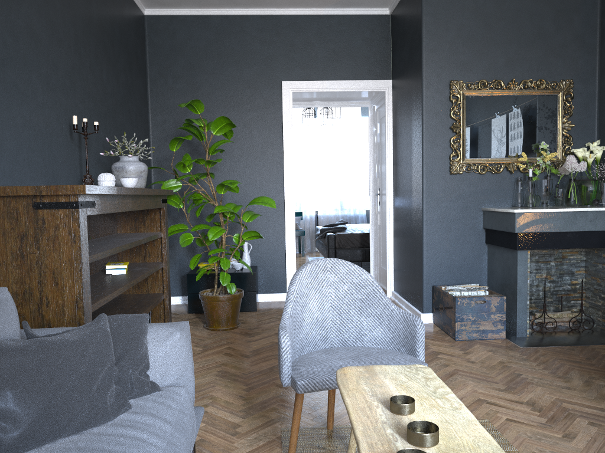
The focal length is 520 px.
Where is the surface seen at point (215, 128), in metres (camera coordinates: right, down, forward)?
(-0.71, -0.86, 4.25)

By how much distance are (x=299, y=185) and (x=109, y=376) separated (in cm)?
844

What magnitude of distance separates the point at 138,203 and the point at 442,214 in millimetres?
2501

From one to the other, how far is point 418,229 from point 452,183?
0.49 metres

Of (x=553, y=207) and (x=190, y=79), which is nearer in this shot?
(x=553, y=207)

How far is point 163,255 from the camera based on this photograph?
4.00 m

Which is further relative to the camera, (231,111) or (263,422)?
(231,111)

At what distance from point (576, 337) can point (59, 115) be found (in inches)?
152

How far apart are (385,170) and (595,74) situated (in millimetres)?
2270

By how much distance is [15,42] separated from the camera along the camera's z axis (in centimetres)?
258

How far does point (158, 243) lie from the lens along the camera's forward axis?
13.3 feet

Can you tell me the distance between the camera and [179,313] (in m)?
5.02

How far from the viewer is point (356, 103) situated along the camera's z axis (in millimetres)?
6340

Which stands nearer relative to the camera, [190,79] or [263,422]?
[263,422]

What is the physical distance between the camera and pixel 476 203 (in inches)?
174

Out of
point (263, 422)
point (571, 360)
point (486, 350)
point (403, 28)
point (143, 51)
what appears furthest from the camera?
point (143, 51)

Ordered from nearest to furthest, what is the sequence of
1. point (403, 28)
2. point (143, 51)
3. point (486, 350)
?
point (486, 350)
point (403, 28)
point (143, 51)

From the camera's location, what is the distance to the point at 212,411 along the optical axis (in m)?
2.71

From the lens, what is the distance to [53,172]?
9.81ft

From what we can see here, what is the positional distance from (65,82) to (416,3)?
2.90 meters

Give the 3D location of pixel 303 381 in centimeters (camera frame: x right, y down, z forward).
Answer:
(0, 56, 199)

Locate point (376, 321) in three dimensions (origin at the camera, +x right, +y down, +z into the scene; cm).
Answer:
(34, 40, 240)

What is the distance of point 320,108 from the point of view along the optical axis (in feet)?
32.6
